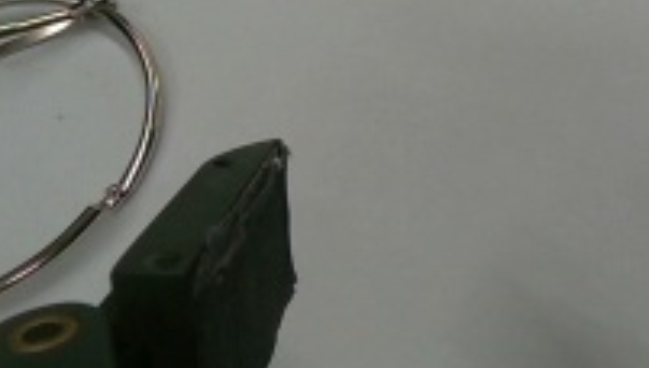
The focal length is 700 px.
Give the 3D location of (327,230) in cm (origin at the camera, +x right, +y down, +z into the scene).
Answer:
(0.1, 1.0, 15.4)

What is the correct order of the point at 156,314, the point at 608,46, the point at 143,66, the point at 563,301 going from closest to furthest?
the point at 156,314 < the point at 563,301 < the point at 608,46 < the point at 143,66

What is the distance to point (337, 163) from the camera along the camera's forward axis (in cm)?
16.1

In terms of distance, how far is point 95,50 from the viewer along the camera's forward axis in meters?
0.192

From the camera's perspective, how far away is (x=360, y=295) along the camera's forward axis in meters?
0.145

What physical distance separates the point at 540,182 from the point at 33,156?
11.9cm

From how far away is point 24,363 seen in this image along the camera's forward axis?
0.222 ft

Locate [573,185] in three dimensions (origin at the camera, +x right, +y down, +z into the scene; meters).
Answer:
(0.054, 0.000, 0.147)

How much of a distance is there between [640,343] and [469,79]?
0.072m

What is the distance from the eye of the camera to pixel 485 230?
5.76 inches

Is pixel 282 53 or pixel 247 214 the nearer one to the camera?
pixel 247 214

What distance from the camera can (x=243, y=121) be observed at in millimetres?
172

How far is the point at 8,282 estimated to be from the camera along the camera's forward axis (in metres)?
0.158

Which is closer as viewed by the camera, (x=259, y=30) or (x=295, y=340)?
(x=295, y=340)

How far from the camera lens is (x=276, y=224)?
9.4 cm

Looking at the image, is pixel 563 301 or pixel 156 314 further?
pixel 563 301

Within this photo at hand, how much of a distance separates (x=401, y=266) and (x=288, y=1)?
8.2 cm

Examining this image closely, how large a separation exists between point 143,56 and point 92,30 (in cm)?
2.0

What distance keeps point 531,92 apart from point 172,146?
0.086 metres

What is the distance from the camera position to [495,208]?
14.8cm

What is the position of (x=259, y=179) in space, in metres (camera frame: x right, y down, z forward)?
(-0.008, -0.001, 0.090)

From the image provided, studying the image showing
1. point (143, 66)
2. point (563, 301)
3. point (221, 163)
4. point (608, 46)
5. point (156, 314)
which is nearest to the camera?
point (156, 314)

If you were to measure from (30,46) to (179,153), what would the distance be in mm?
58
